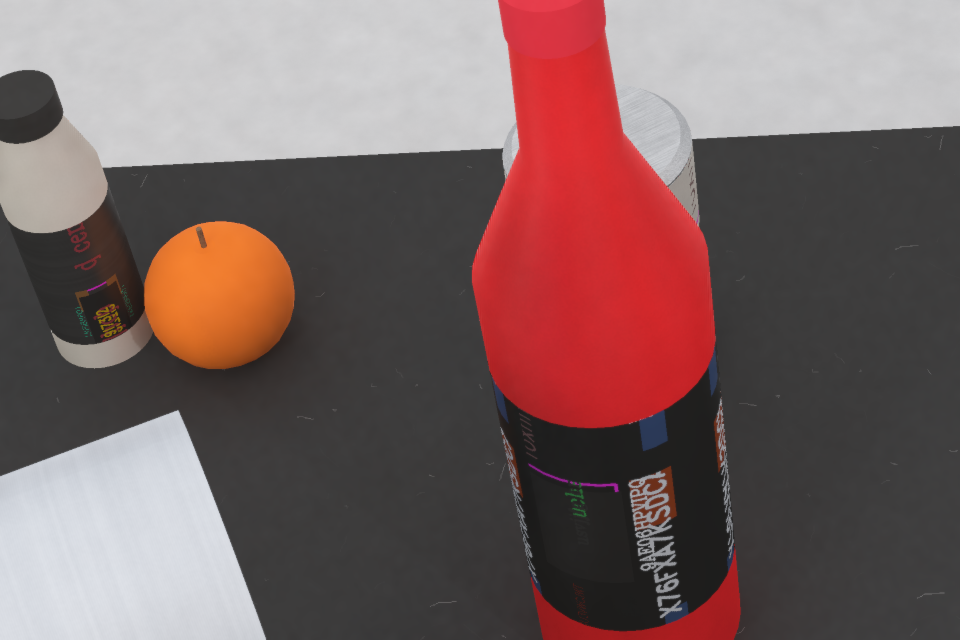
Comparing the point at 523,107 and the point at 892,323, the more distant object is the point at 892,323.
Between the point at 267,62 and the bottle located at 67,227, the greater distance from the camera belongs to the point at 267,62.
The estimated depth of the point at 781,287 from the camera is 96.7 cm.
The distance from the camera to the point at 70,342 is 98.1 cm.
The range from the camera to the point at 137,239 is 104.4 cm.
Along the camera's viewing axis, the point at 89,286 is 95.5 cm out.
